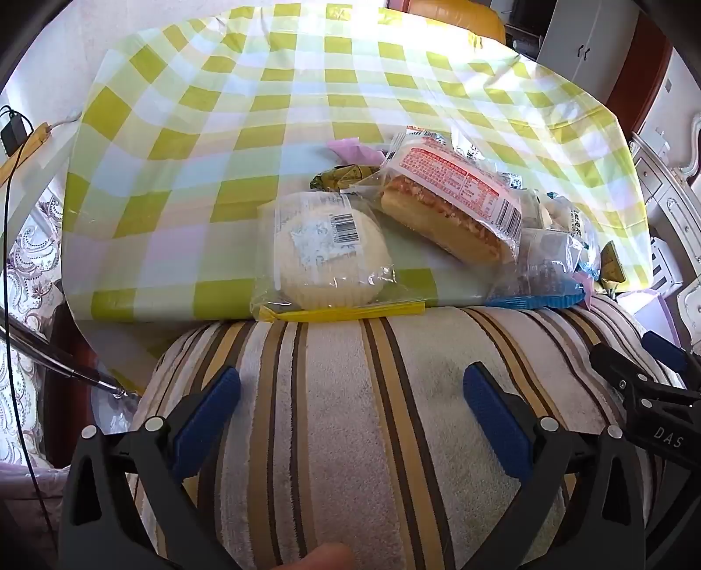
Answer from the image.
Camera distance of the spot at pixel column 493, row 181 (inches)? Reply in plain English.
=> From the lens, the spot at pixel column 493, row 181 is about 6.1 inches away.
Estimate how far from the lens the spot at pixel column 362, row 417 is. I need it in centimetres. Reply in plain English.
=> The camera is separated from the spot at pixel column 362, row 417 by 9.4 centimetres.
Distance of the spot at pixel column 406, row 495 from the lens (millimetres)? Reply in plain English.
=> The spot at pixel column 406, row 495 has a depth from the camera of 69 millimetres.
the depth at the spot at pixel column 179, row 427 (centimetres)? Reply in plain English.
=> Measured from the camera, the spot at pixel column 179, row 427 is 6.4 centimetres away.
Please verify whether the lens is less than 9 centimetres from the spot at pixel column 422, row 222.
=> no
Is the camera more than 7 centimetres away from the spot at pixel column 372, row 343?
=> yes
